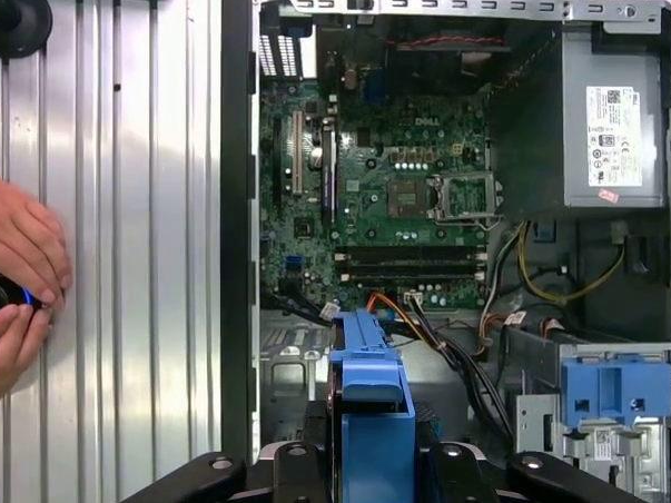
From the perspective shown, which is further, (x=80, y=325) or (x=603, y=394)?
(x=80, y=325)

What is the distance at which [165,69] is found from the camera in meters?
0.489

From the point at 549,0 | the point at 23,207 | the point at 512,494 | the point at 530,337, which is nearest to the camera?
the point at 512,494

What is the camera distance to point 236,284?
1.023 feet

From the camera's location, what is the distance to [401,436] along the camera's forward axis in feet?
0.411

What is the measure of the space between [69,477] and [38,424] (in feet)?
0.221

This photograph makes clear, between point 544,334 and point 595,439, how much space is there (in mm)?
103

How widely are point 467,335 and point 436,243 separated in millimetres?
108

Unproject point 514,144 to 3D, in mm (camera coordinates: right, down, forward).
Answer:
(174, -105, 426)

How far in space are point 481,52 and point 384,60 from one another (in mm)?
98

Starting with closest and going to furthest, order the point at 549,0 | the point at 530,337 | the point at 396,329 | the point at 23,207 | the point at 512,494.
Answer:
the point at 512,494 → the point at 549,0 → the point at 530,337 → the point at 396,329 → the point at 23,207

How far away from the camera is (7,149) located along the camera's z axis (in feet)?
1.583

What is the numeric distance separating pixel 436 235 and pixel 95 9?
0.452 m

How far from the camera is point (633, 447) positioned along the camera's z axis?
32.9 cm

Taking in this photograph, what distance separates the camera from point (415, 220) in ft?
1.563

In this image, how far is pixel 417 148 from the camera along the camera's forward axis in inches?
18.80

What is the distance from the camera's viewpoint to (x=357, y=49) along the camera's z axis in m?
0.392

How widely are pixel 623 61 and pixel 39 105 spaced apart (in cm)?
56.9

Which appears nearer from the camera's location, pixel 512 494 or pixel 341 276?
pixel 512 494

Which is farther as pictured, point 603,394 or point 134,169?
point 134,169

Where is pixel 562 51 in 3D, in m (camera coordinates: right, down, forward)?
(0.177, -0.156, 0.340)

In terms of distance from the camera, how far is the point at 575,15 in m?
0.326

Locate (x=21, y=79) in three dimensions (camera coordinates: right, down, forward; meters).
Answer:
(-0.345, -0.189, 0.482)
